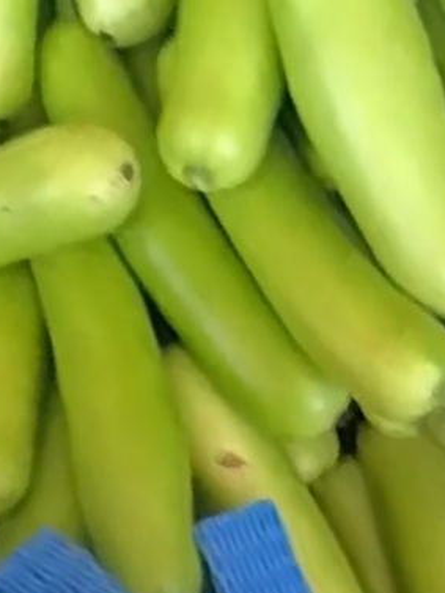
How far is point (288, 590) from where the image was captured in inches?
22.79

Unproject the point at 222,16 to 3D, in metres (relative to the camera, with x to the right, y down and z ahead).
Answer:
(-0.001, -0.135, 0.577)

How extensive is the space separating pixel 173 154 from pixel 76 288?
0.101 m

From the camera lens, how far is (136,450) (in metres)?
0.583

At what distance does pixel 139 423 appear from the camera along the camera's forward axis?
1.933ft

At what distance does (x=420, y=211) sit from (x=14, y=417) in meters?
0.236

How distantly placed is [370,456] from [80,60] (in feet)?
0.938

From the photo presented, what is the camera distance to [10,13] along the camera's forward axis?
64.5 centimetres

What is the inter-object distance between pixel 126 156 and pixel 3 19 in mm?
124

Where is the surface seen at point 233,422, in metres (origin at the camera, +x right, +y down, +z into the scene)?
(0.006, 0.070, 0.628)

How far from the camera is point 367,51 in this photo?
0.560m

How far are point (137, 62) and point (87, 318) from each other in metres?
0.154

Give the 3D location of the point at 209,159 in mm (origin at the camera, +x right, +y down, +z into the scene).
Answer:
(-7, -66, 571)

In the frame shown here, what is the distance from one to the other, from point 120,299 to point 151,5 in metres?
0.155

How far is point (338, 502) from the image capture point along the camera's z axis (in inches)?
27.30

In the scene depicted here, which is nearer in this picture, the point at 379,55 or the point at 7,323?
the point at 379,55

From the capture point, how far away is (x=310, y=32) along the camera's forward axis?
0.562 meters

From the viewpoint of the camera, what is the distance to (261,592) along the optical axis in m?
0.571

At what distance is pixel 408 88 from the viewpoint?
562 mm
